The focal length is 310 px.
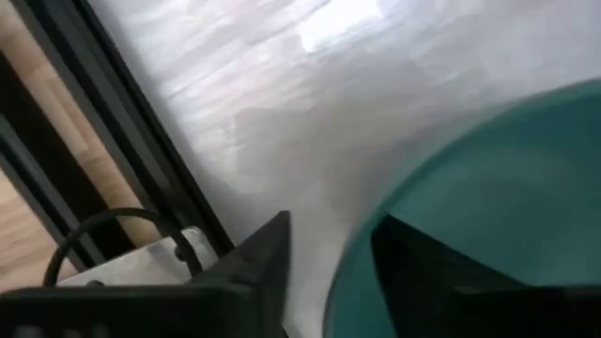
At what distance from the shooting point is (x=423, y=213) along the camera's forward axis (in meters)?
0.140

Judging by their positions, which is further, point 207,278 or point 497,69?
point 497,69

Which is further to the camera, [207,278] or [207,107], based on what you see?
[207,107]

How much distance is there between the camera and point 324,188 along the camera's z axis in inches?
6.22

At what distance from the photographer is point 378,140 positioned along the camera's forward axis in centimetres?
14.9

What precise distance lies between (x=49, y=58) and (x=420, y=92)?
165 millimetres

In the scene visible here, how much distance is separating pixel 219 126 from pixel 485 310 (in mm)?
134

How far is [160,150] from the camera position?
0.456 ft

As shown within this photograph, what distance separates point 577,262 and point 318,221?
0.132m

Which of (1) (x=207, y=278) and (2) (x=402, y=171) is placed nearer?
(1) (x=207, y=278)

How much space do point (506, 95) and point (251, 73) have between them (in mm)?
117

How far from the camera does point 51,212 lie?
13.9 cm

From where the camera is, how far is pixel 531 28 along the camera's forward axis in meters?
0.131

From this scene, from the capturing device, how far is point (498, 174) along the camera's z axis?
13.6 centimetres

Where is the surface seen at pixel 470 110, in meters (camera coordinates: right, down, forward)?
(0.077, -0.028, 0.138)

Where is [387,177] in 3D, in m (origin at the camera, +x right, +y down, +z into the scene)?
(0.042, 0.003, 0.150)

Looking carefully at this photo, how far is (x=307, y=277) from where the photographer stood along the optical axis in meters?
0.169

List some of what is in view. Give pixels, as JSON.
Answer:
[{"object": "cable", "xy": [120, 213]}]
